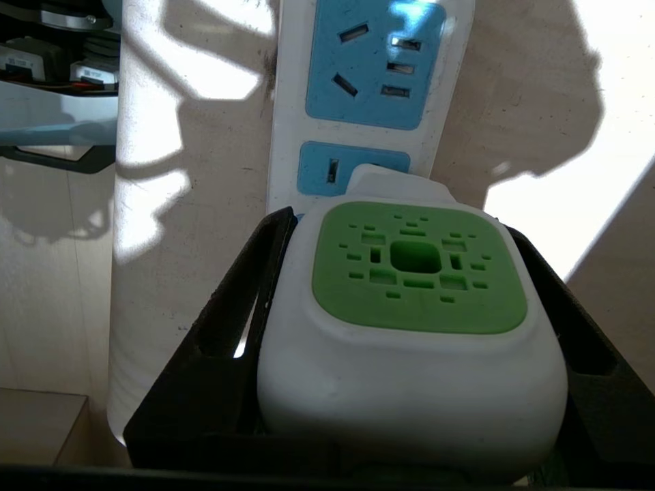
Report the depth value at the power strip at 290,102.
13.4 cm

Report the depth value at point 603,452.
6.1 cm

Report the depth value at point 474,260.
8.0 cm

